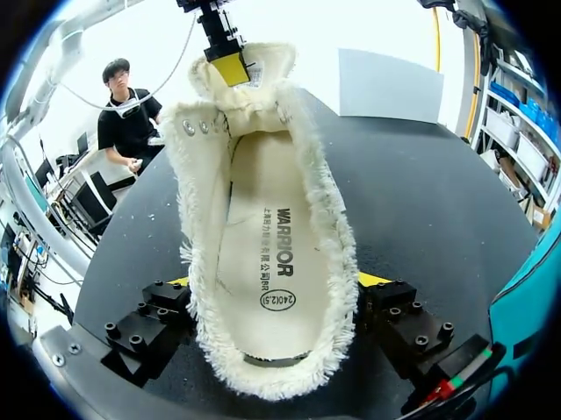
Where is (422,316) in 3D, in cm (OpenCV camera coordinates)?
(5.9, 4.5, 5.0)

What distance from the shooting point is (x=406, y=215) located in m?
0.138

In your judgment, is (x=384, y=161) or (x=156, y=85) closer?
(x=384, y=161)

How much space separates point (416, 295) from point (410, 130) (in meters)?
0.318

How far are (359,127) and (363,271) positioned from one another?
254 millimetres

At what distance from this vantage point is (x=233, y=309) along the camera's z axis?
0.279ft

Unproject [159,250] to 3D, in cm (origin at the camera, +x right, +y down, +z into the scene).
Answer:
(-10.9, 3.6, 13.8)

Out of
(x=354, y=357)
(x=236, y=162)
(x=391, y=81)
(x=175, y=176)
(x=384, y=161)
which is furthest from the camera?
(x=391, y=81)

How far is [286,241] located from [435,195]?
173 mm

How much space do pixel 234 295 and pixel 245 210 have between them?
57mm

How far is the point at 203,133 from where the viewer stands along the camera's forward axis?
103 millimetres

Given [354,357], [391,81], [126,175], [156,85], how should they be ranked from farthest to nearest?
[126,175], [156,85], [391,81], [354,357]

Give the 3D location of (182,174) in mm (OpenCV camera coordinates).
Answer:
(-50, -18, 85)

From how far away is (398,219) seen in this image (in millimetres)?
136

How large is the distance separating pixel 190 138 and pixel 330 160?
0.523 ft

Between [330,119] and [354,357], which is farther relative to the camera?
[330,119]

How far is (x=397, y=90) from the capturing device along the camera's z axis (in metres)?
0.266

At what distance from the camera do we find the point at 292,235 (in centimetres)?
11.2

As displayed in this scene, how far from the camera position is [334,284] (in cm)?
7.8

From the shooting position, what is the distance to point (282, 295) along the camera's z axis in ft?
0.296

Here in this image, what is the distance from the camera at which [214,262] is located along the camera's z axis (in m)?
0.095

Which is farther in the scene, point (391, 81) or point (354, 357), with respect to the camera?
point (391, 81)

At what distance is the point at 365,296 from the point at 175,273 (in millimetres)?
132
